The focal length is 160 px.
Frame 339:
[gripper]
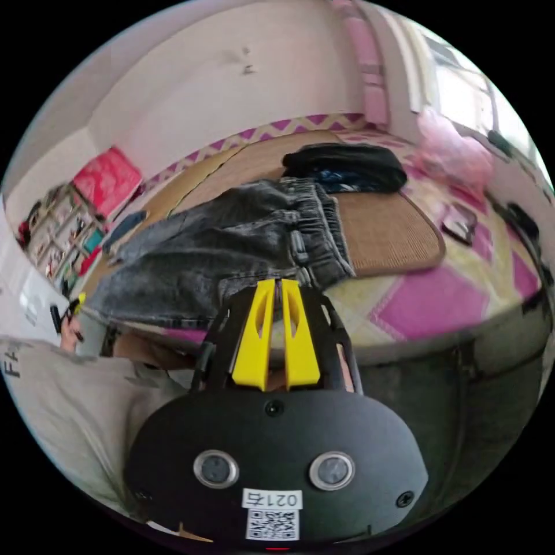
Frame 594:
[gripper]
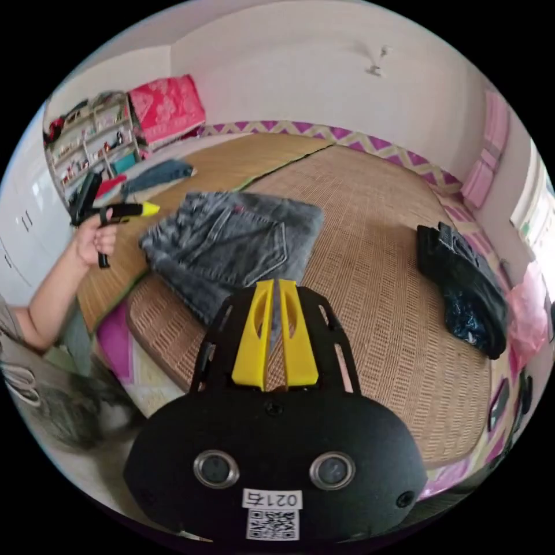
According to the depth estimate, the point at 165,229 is 1.6 feet from the camera.
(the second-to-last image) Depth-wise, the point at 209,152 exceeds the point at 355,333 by 4.7 feet.
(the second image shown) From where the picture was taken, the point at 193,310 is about 1.2 feet away.
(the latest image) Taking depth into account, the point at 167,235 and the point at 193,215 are 0.4 feet apart.
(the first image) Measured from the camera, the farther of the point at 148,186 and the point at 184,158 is the point at 148,186.
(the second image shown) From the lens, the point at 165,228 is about 1.6 feet away.
